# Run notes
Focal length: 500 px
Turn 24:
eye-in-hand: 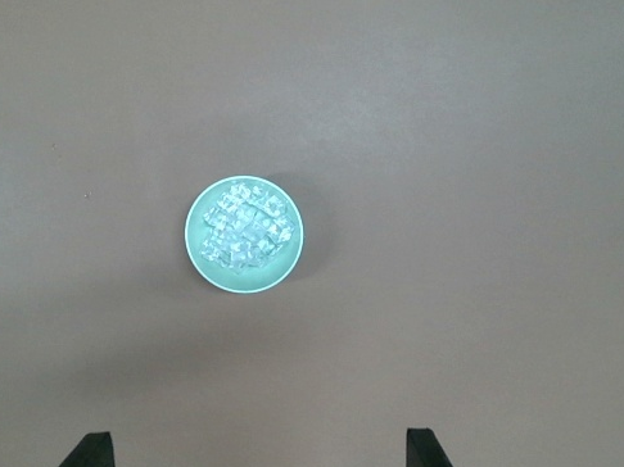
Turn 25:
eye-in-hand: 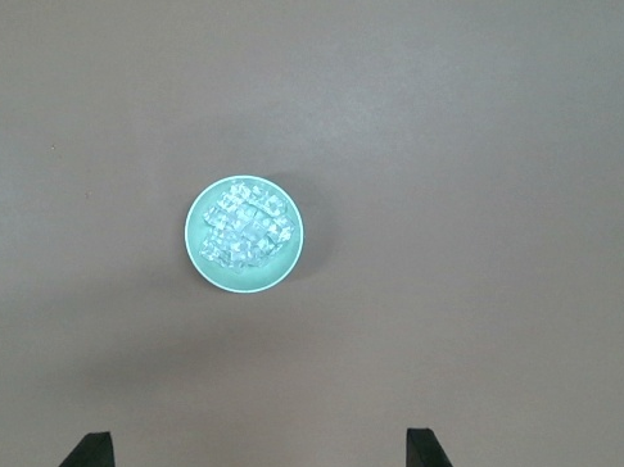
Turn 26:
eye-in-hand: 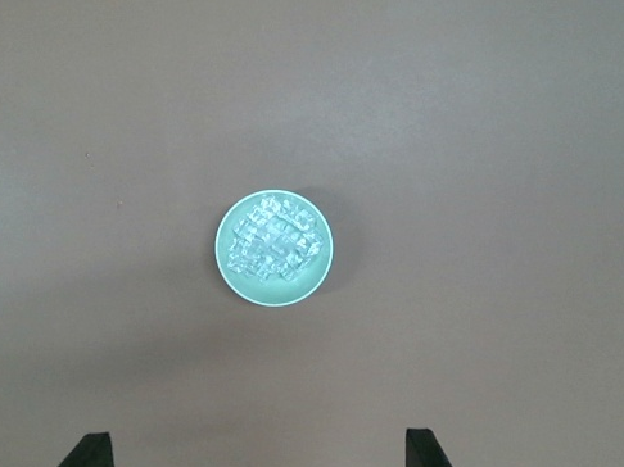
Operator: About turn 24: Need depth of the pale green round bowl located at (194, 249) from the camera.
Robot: About 57.6 cm
